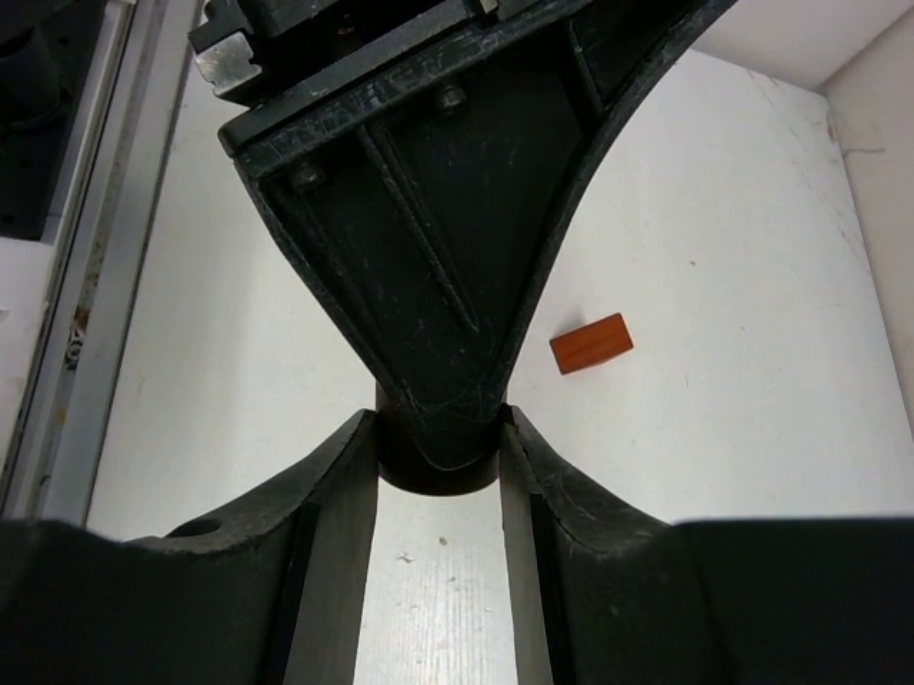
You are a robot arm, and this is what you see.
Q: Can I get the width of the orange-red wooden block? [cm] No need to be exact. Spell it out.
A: Three centimetres
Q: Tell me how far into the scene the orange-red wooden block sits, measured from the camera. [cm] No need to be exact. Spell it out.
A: Forty-three centimetres
